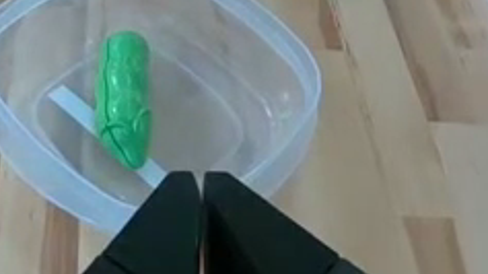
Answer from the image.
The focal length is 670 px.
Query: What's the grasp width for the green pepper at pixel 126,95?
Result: 3.0 cm
